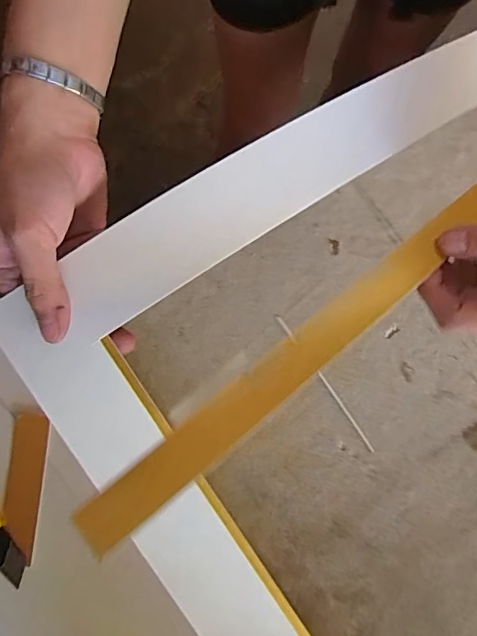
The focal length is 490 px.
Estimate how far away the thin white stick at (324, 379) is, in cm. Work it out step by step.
Edges: (276, 315), (374, 452)
Actual size ≈ 13.2 cm
Size in pixels = √((374 − 276)² + (452 − 315)²) = 168 px
Distance from the camera = focal length × actual size ÷ size in pixels = 490 × 13.2 ÷ 168 = 38.5 cm
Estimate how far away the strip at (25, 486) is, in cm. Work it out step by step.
Edges: (35, 410), (15, 546)
Actual size ≈ 10.0 cm
Size in pixels = √((35 − 15)² + (546 − 410)²) = 137 px
Distance from the camera = focal length × actual size ÷ size in pixels = 490 × 10.0 ÷ 137 = 35.8 cm
